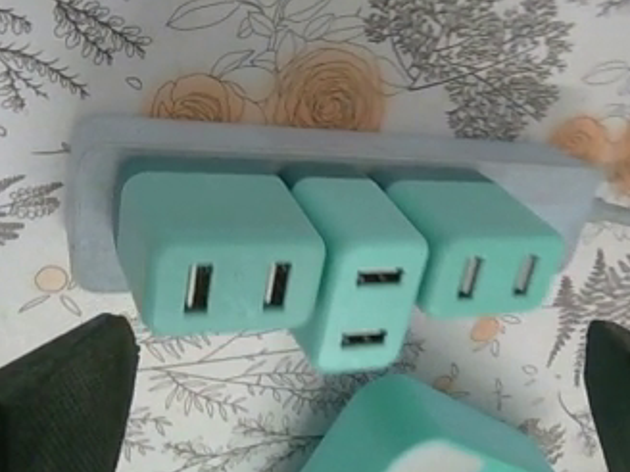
The side offset from the fingertips to the power strip @ [110, 188] works out to 6.3 cm to the left.
Measured along the approach axis, the fingertips are short of the power strip @ [110, 188] by 5.1 cm.
